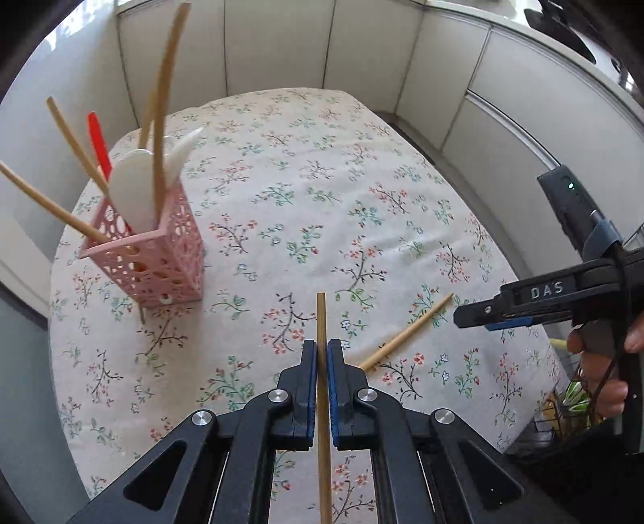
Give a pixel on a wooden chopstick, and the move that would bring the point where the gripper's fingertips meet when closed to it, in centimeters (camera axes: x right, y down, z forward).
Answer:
(321,319), offset (-0.1, -1.5, 1.0)

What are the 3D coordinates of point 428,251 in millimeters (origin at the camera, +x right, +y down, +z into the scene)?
(124, -38, 272)

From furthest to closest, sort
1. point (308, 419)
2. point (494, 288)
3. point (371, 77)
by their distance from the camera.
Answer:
point (371, 77)
point (494, 288)
point (308, 419)

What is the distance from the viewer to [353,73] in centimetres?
78.8

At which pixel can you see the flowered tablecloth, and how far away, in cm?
(306,194), 29.0 cm

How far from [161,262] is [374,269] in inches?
7.70

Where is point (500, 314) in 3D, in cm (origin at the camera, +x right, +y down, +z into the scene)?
(12.7, 2.2, 14.4)

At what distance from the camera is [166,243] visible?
0.135m

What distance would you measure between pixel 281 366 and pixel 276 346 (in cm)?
1.8

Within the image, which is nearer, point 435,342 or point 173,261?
point 173,261

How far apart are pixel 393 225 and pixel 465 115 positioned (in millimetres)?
798

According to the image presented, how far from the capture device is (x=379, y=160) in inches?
13.73

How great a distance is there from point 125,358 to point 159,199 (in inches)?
5.96

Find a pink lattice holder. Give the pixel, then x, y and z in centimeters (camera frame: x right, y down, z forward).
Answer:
(149, 258), at (-12.0, -1.7, 14.1)

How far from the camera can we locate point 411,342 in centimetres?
21.7

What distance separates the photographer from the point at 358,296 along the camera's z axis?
0.765 feet

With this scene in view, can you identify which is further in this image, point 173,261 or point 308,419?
point 173,261

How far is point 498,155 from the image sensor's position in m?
0.598

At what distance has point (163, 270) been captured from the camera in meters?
0.157

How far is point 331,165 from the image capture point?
1.081 ft
